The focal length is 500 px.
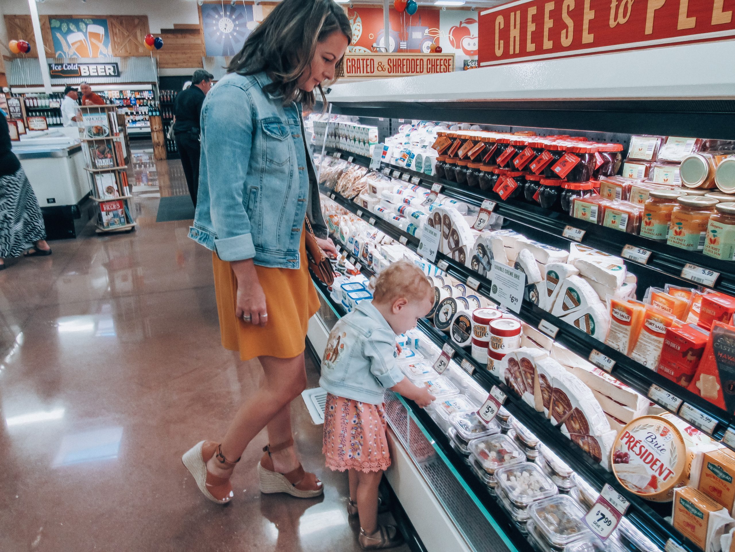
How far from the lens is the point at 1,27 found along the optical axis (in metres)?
15.4

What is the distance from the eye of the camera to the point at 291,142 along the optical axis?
163 centimetres

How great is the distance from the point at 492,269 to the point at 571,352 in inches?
15.1

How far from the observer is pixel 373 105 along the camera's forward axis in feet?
10.0

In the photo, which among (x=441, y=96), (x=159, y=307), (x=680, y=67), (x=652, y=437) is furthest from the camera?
(x=159, y=307)

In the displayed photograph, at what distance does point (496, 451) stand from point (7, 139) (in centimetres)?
556

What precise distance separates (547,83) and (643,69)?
29 centimetres

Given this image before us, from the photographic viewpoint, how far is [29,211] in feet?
18.4

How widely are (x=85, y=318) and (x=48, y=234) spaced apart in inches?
128

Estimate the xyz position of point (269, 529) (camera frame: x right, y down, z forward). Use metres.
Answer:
(-0.39, 1.02, 2.02)

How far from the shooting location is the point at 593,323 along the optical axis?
1312 mm

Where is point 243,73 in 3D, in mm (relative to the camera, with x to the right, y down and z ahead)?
(-379, -618, 1534)

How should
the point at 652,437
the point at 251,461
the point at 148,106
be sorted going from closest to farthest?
the point at 652,437, the point at 251,461, the point at 148,106

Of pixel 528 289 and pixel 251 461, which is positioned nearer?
pixel 528 289

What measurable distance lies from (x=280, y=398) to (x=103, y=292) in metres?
3.51

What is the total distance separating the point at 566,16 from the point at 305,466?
6.76 feet

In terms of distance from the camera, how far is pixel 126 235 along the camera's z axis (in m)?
6.70

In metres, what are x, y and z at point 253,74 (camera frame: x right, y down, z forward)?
(-0.35, -0.62, 1.54)

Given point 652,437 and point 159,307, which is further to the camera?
point 159,307

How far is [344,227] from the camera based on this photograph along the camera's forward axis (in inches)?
139

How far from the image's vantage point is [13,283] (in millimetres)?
4918

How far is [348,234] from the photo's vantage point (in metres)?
3.44
